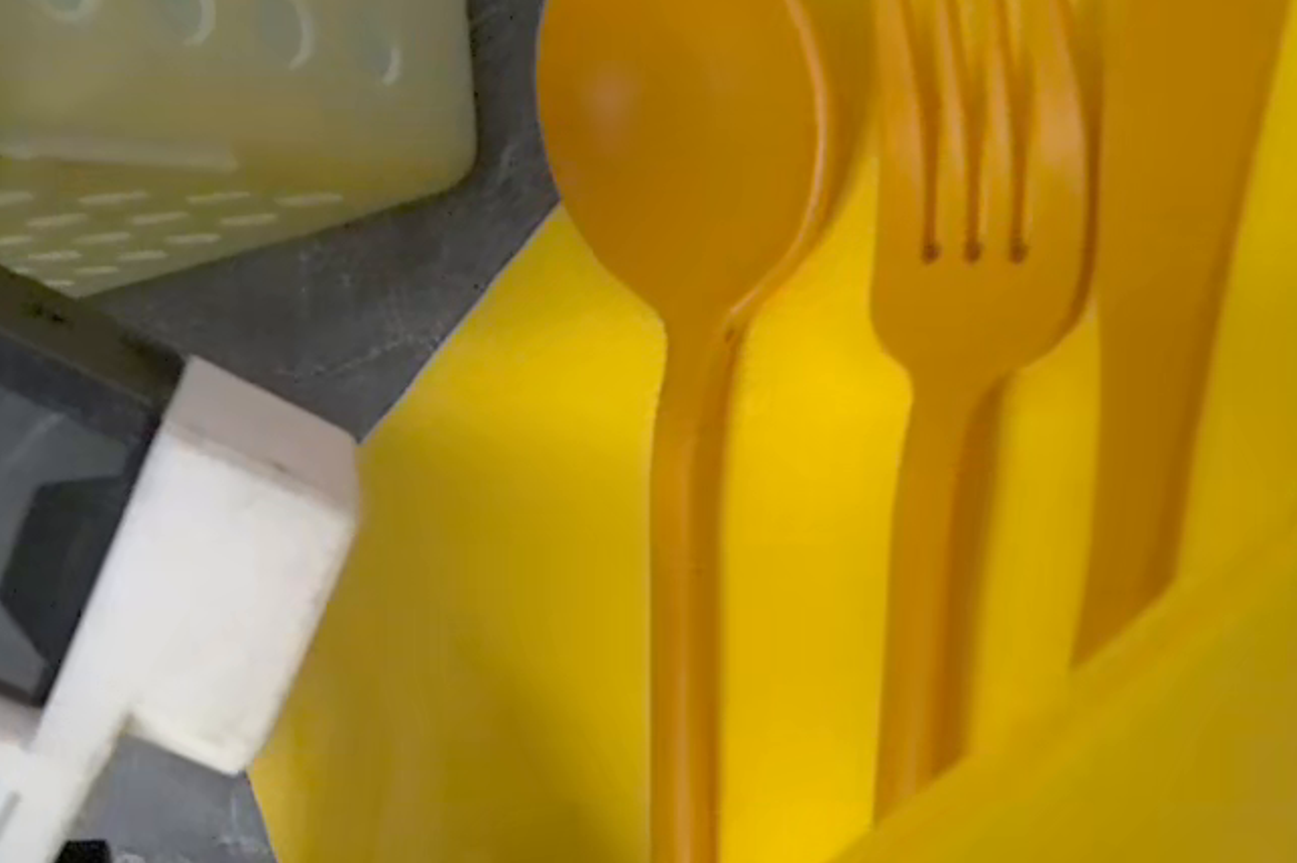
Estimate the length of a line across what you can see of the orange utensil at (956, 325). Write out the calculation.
Actual size ~ 2.0 cm
Edges: (876, 326), (1073, 324)
Size in the image = sqrt((1073 - 876)**2 + (326 - 324)**2) = 197 px
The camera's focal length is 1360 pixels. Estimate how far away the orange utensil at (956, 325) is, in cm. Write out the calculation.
Distance from the camera = focal length * actual size / size in the image = 1360 * 2.0 / 197 = 13.8 cm
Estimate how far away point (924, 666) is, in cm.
15.2
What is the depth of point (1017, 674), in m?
0.15
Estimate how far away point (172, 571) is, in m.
0.12
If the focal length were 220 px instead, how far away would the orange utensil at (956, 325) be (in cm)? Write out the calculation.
Distance from the camera = focal length * actual size / size in the image = 220 * 2.0 / 197 = 2.2 cm
